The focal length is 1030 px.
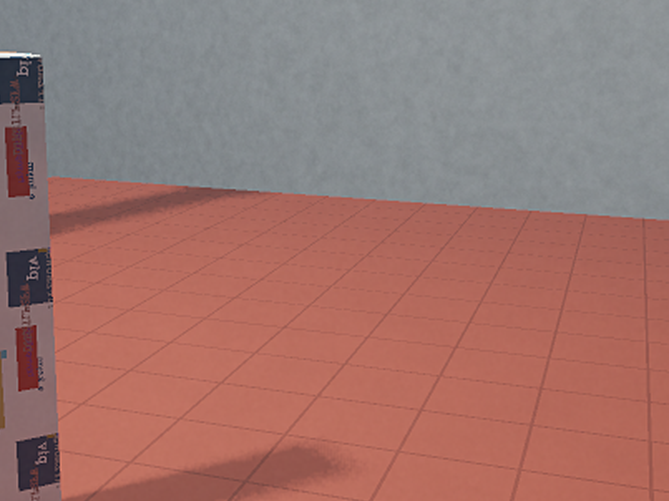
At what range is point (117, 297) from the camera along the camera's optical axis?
2.516 feet

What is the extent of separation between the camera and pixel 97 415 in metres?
0.540

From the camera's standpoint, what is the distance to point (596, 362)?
0.656m

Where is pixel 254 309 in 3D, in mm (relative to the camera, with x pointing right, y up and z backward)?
(-58, -43, -748)

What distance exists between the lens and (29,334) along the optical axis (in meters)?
0.382

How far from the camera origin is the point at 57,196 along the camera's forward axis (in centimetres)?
118.2

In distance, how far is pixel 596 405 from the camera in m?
0.582

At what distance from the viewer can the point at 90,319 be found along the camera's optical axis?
0.710 metres

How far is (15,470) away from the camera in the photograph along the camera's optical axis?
389mm

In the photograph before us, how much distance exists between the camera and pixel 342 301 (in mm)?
777
